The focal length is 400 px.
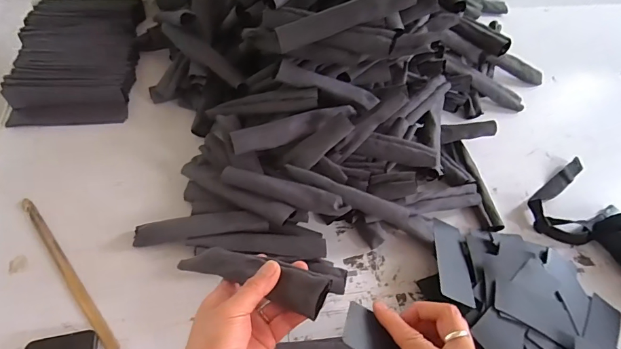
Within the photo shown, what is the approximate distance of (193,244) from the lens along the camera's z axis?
1.740ft

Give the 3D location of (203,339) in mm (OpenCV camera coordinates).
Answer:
(-84, 129, 305)

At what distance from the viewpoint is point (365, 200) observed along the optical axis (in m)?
0.535

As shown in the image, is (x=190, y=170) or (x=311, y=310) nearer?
(x=311, y=310)

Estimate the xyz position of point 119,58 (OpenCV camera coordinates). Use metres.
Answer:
(-0.346, -0.210, 0.705)

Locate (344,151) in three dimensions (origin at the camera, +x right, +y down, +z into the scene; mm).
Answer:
(50, -34, 597)

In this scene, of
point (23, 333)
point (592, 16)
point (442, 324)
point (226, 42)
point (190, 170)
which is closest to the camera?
point (442, 324)

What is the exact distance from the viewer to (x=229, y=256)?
0.391 meters

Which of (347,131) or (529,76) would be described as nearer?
(347,131)

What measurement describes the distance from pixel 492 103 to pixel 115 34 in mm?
717

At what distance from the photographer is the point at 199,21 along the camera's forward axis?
0.672m

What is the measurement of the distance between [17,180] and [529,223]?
30.56 inches

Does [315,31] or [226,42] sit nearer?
[315,31]

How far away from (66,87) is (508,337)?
2.429ft

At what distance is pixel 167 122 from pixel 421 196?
0.436 metres

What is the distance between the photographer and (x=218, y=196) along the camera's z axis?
559 mm

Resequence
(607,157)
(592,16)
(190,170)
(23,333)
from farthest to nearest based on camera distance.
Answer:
(592,16) → (607,157) → (190,170) → (23,333)

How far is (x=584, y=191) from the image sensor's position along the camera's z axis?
692 millimetres

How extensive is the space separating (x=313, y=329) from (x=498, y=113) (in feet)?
1.748

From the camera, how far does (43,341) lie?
1.465 ft

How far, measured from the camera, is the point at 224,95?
2.254 ft

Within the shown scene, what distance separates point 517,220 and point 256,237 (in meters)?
0.403

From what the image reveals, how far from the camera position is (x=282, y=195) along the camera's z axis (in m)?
0.523
